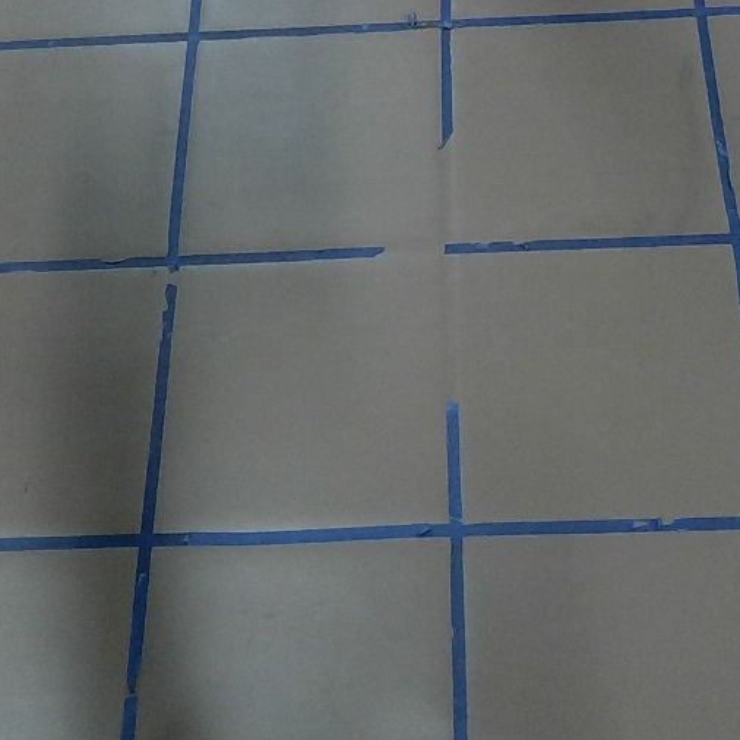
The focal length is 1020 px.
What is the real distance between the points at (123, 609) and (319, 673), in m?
0.159
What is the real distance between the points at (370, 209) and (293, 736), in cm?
42.7
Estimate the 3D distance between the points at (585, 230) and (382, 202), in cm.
18.0
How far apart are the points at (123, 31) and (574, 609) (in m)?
0.676
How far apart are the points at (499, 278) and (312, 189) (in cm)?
18.8
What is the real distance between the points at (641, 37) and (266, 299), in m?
0.425
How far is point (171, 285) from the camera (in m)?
0.885
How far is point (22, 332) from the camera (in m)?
0.874
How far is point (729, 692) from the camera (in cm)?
72.7
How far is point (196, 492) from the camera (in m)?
0.805
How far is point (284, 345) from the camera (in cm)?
86.0
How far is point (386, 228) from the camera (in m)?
0.897
